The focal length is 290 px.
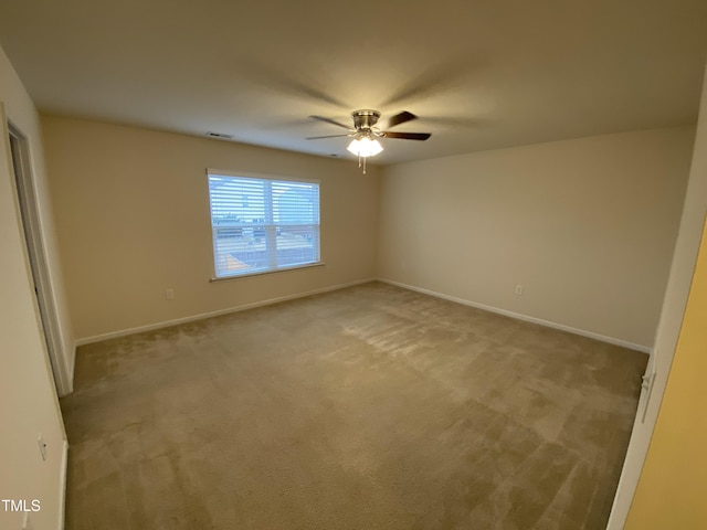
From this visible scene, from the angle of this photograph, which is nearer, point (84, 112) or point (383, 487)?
point (383, 487)

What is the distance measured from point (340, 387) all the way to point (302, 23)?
7.98ft

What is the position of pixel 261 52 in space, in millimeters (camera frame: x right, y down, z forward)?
(-513, -1184, 1609)

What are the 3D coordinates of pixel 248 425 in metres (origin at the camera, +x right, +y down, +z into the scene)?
(-0.73, 1.12, 2.01)

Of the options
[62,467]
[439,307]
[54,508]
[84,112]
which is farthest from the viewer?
[439,307]

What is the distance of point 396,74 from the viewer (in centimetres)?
183

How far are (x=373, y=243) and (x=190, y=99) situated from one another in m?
4.06

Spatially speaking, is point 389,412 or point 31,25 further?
point 389,412

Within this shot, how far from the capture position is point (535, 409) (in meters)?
2.21

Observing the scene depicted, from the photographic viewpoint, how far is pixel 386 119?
105 inches

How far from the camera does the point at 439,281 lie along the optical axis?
16.3 ft

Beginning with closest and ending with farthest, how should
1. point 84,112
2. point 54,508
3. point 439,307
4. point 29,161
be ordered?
point 54,508
point 29,161
point 84,112
point 439,307

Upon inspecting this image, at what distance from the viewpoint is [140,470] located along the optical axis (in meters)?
1.65

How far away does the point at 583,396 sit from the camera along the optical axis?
2365 mm

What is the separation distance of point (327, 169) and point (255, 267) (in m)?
2.01

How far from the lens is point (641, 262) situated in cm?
308

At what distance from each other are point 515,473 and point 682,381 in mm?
1422

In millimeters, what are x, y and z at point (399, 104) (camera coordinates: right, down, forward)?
(367, -1287, 2314)

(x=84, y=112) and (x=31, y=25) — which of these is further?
(x=84, y=112)

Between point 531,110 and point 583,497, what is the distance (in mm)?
2711

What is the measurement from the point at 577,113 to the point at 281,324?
374cm

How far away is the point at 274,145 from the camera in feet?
12.9

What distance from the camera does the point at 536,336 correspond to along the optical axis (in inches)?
137
